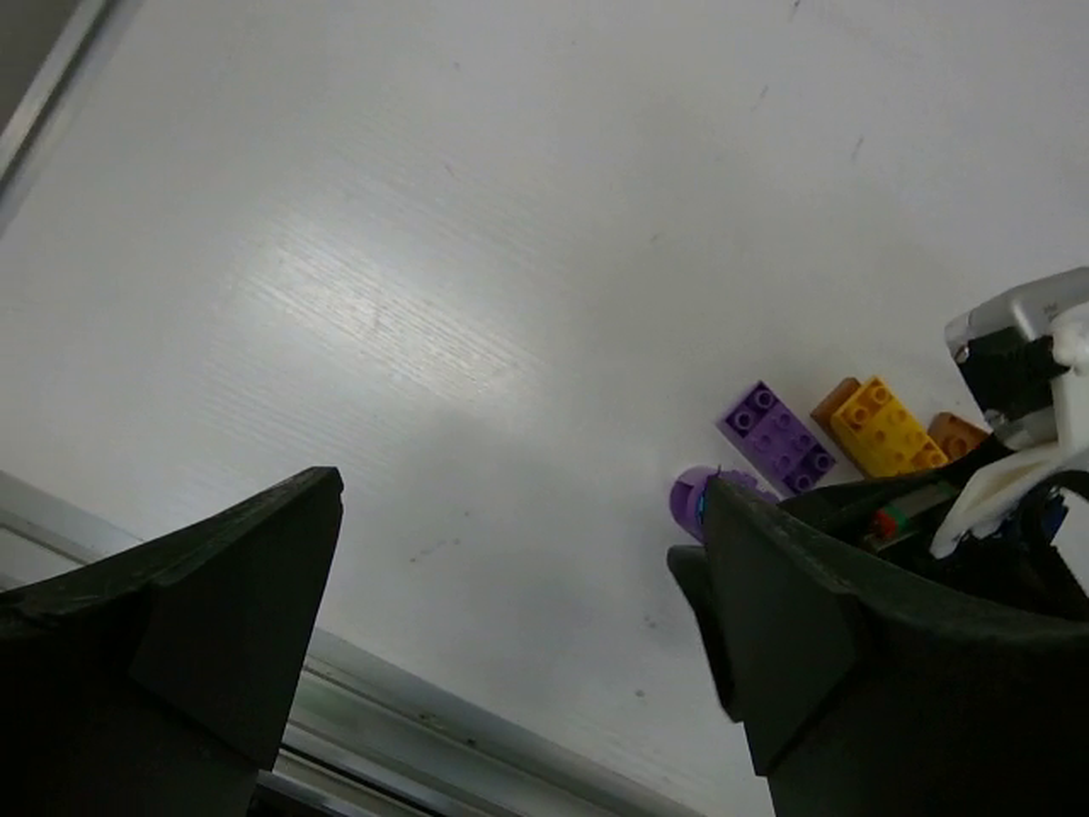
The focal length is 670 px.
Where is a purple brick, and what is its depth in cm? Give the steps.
Location: (761, 426)
Opposite edges: (753, 465), (798, 423)
Size in the image = √((798 - 753)² + (465 - 423)²) = 62 px
True size ≈ 3.3 cm
Distance = focal length · true size / size in the image = 670 · 3.3 / 62 = 35.7 cm
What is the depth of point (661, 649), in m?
0.369
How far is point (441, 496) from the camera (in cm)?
35.4
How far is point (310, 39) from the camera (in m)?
0.345
